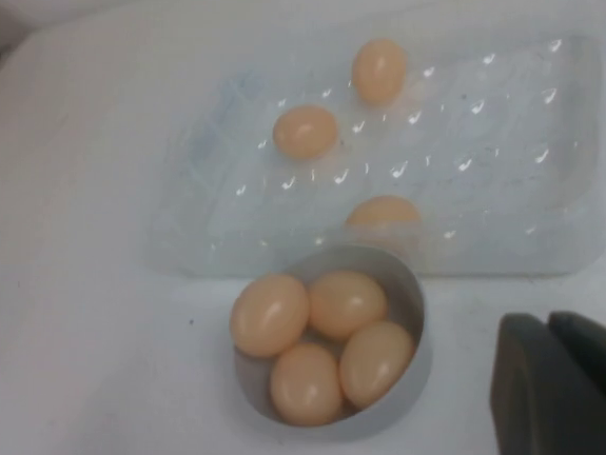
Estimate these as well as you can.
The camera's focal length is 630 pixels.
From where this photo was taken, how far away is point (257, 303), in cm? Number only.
36.7
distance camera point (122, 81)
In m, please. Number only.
0.855
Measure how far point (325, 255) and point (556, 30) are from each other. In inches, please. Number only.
10.1
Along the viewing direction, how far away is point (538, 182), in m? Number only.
0.405
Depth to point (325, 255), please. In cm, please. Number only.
40.1
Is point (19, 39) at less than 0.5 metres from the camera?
nope
